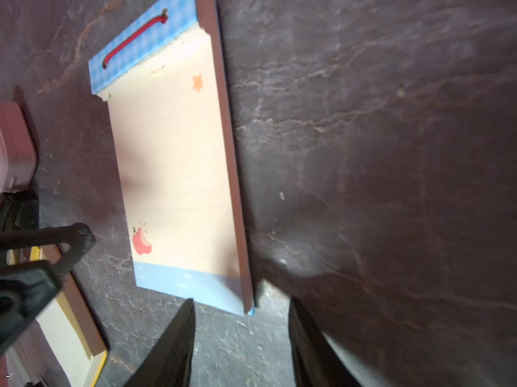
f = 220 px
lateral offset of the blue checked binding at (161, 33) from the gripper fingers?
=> Left 3.8 cm.
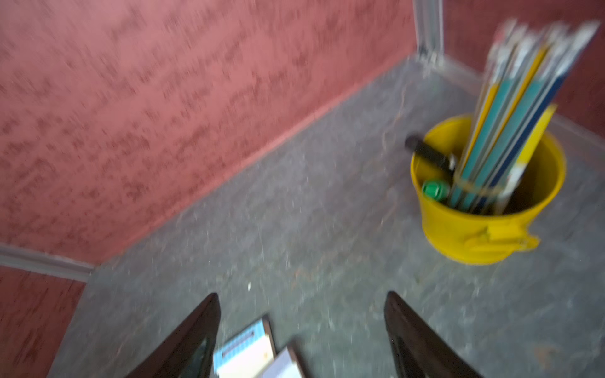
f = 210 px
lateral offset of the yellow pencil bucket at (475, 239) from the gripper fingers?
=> Right 14.6 cm.
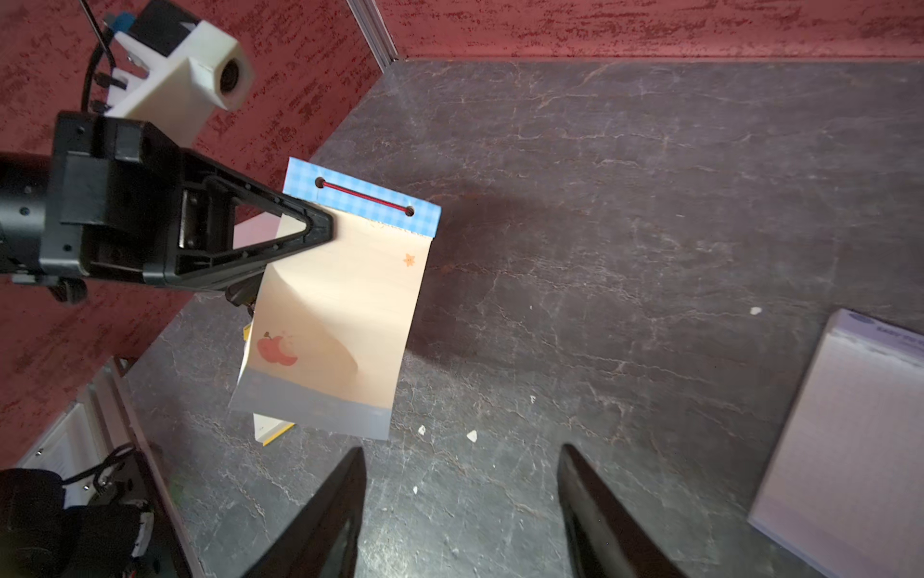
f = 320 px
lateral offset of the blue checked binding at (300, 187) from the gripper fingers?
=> Left 9.1 cm.
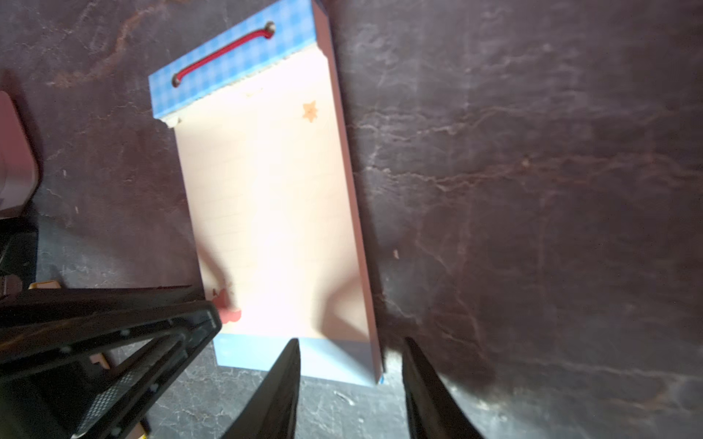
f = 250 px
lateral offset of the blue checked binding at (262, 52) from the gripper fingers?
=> Left 3.4 cm.
